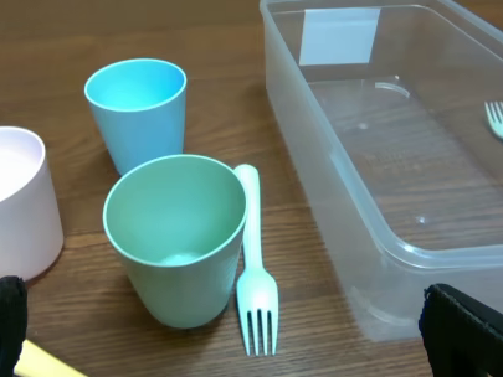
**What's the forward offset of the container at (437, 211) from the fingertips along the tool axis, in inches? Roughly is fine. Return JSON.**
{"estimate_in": 8}

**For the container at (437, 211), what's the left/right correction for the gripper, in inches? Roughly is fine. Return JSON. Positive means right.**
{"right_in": 6}

